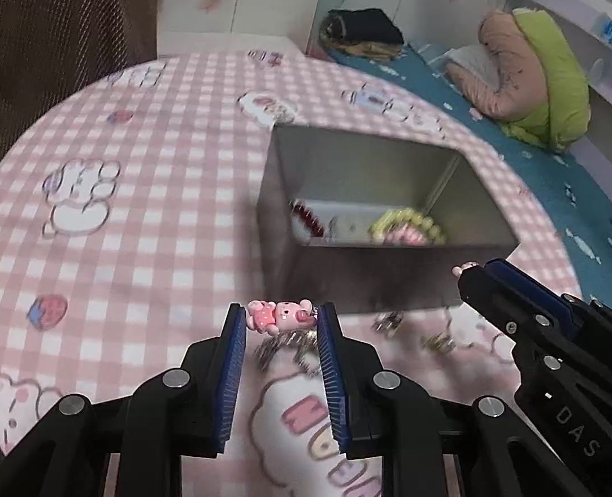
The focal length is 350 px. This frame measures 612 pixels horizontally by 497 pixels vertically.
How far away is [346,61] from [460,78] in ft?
1.862

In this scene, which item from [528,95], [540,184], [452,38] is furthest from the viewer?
[452,38]

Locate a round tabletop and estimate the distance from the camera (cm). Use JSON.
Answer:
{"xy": [147, 277], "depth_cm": 19.2}

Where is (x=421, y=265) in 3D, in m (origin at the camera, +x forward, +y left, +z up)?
(0.178, -0.061, -0.010)

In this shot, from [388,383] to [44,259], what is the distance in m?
0.209

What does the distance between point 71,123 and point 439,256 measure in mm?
325

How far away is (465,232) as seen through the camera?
23.7cm

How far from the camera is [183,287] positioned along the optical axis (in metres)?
0.194

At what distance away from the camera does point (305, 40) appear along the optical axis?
1.483 metres

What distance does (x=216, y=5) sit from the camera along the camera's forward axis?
1.214 meters

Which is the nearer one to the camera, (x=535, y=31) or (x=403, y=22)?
(x=535, y=31)

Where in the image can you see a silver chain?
(286, 341)

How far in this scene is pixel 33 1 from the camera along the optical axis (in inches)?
17.06

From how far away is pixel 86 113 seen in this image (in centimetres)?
27.5

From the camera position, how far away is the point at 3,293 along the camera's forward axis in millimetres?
152

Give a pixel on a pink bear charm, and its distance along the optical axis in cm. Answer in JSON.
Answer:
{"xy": [276, 315], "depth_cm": 13.4}

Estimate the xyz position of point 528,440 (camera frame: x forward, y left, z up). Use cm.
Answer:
(5.4, -4.7, -4.1)

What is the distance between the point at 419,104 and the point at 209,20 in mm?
1283

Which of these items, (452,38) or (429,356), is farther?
(452,38)

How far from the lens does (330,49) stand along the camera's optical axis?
1.334 m
